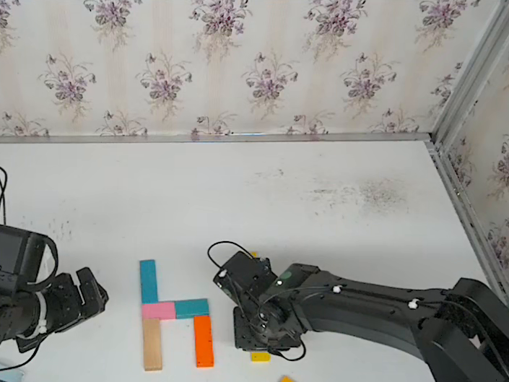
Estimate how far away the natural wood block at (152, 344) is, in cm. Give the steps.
Edge pixels: (152, 318), (152, 371)
Physical span ~ 9.1 cm
Span in pixels = 371 - 318 = 53 px
Focal length ~ 530 px
Distance from the camera = focal length * physical span / span in pixels = 530 * 9.1 / 53 = 91.0 cm
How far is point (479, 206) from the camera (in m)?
1.165
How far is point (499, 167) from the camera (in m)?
1.086
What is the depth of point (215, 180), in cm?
115.5
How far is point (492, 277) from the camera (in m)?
1.035
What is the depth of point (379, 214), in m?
1.100
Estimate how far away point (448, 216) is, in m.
1.102
